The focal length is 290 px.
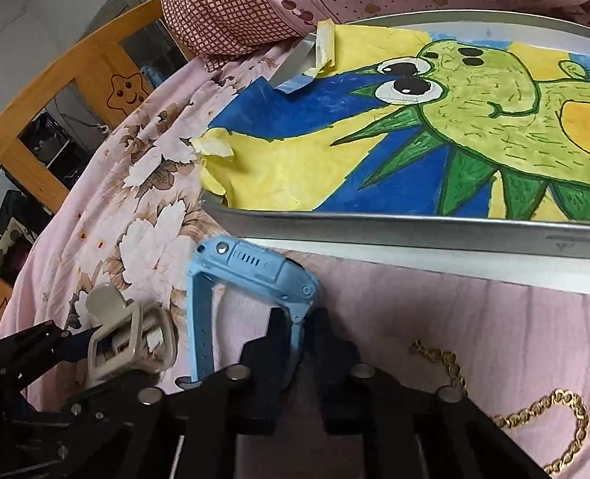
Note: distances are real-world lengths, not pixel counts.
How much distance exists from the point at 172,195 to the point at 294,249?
5.75 inches

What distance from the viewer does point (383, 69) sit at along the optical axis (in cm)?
22.0

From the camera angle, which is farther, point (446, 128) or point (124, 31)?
point (124, 31)

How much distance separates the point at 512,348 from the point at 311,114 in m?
0.211

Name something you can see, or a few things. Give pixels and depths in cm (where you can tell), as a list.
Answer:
- grey tray (442, 232): 10.0 cm
- light blue watch (251, 274): 10.6 cm
- gold chain (530, 413)
- wooden bed rail (47, 92)

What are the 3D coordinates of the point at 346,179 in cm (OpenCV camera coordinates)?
(3.0, -3.5, 16.4)

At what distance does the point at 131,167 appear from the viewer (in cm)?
31.7

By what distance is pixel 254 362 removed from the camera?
0.273ft

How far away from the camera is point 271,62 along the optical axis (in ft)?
1.150

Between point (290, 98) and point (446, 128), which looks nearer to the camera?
point (446, 128)

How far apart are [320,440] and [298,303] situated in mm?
57

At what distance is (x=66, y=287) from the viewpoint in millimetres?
233

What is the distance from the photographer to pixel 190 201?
0.218 m

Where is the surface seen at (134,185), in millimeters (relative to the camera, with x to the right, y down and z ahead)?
(-186, -63, 291)

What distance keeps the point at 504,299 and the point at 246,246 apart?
0.358 ft

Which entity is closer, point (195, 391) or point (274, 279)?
point (195, 391)

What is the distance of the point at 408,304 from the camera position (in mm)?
112

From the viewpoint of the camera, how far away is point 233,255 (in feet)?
0.361
